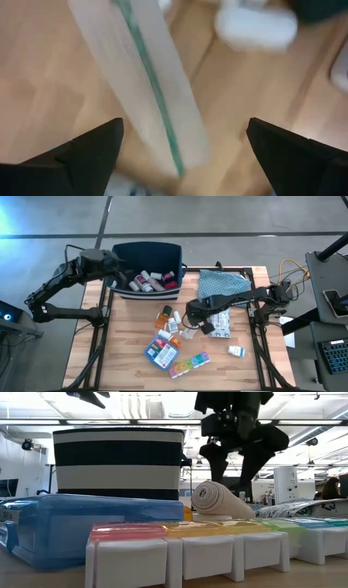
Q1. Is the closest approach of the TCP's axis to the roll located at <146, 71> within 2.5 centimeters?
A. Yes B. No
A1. B. No

